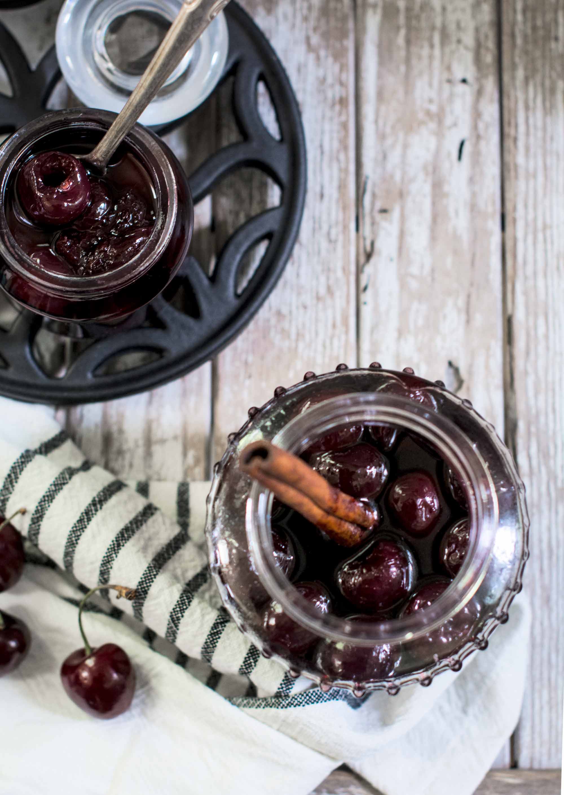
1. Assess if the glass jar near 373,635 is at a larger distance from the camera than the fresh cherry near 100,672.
No.
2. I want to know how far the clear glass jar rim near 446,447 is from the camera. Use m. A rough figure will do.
About 0.35 metres.
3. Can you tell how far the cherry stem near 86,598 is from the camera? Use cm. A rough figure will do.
About 42 centimetres.
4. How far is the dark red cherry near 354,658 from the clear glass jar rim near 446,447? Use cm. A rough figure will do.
About 7 centimetres.
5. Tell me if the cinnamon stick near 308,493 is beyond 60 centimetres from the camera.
No.
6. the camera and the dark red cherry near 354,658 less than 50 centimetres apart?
Yes.
